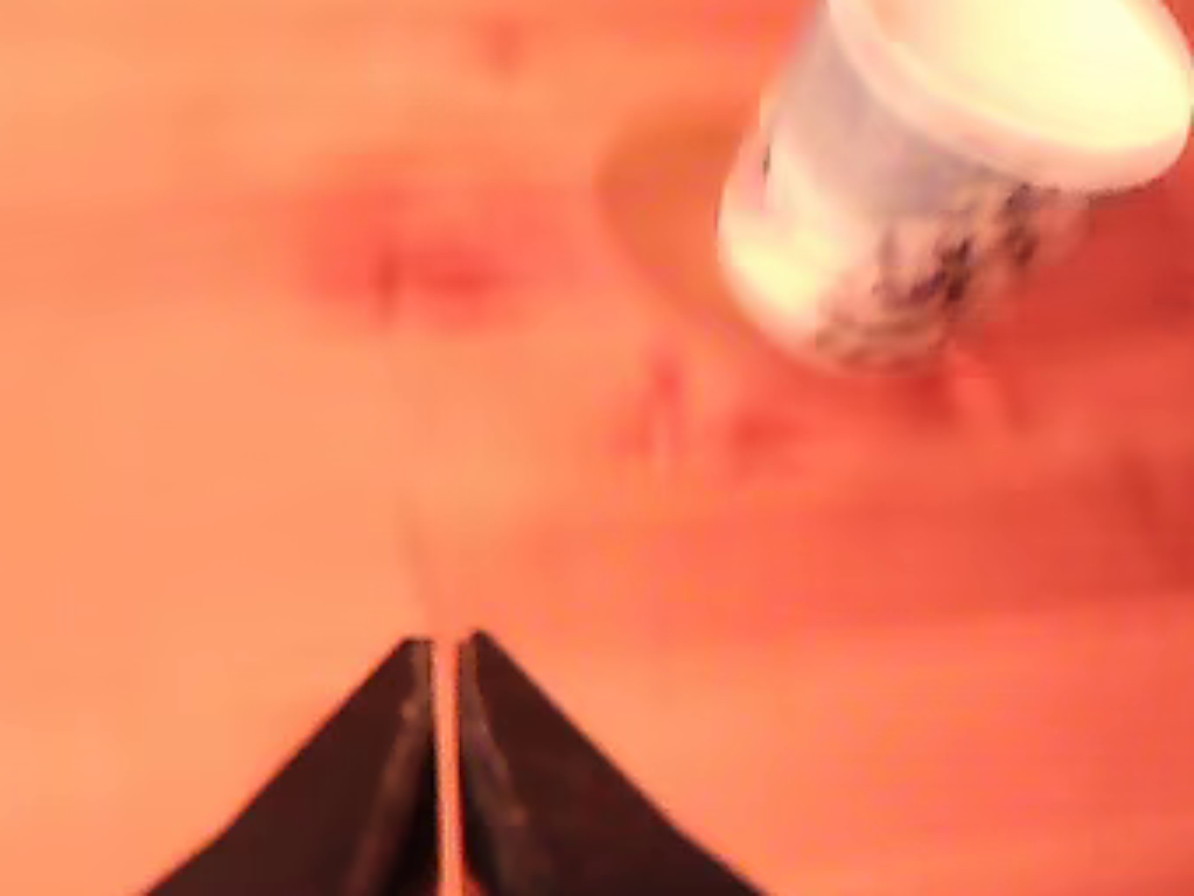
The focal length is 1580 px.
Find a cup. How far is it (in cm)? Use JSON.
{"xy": [908, 138], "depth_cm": 32.9}
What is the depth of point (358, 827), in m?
0.094
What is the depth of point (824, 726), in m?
0.322
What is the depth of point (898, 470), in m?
0.369
